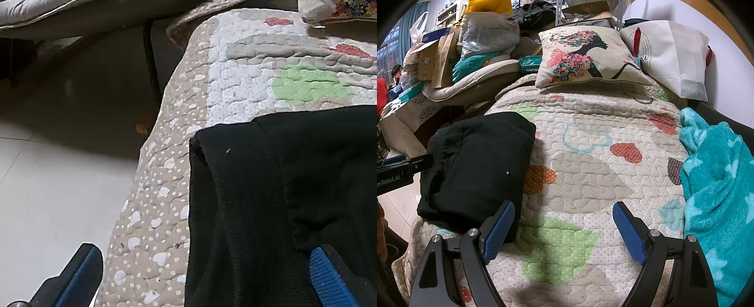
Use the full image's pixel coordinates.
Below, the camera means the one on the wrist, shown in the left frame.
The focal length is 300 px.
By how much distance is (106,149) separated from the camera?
0.748 m

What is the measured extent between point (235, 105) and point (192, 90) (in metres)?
0.067

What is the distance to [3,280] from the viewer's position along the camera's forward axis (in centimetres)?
51.4

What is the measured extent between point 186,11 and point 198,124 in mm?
318

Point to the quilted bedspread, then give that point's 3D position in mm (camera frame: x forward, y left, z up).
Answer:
[304, 71], at (322, -136, 98)

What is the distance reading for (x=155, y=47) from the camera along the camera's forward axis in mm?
690

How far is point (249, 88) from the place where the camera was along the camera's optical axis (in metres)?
0.305

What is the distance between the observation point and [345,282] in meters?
0.079

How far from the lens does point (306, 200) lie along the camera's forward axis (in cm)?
14.1

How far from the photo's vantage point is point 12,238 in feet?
1.912

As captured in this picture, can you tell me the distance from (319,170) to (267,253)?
0.055 metres

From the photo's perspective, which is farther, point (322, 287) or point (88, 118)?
point (88, 118)

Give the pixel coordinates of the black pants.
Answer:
(324,231)

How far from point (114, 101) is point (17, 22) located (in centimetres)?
41.9

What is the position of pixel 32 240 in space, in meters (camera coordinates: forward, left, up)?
(0.581, 0.352, -0.191)

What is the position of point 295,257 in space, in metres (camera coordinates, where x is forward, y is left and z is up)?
(0.128, -0.050, -0.049)

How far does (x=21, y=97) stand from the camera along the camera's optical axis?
959mm

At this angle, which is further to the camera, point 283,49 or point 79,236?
point 79,236

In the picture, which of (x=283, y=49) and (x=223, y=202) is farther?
(x=283, y=49)
